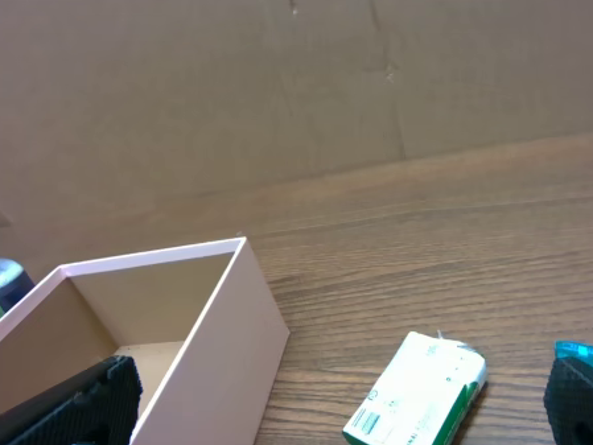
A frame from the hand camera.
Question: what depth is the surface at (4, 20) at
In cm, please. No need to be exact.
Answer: It's roughly 67 centimetres from the lens.

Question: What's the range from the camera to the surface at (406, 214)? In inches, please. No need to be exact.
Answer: It's roughly 19 inches from the lens.

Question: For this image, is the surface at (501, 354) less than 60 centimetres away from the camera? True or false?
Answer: True.

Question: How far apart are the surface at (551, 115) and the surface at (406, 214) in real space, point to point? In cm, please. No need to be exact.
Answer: ~24 centimetres

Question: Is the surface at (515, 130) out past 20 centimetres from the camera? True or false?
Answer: True.

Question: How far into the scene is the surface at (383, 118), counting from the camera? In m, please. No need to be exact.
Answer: 0.59 metres, roughly.

